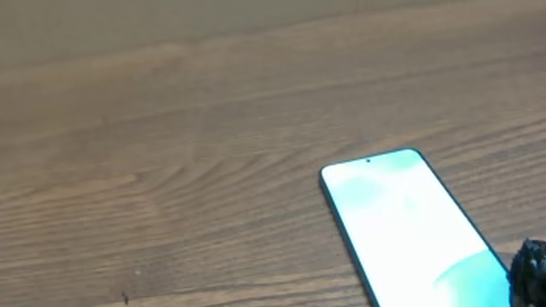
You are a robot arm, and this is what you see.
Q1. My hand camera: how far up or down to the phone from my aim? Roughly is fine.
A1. down 140 millimeters

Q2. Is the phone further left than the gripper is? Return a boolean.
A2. false

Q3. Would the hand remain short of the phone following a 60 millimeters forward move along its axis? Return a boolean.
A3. true

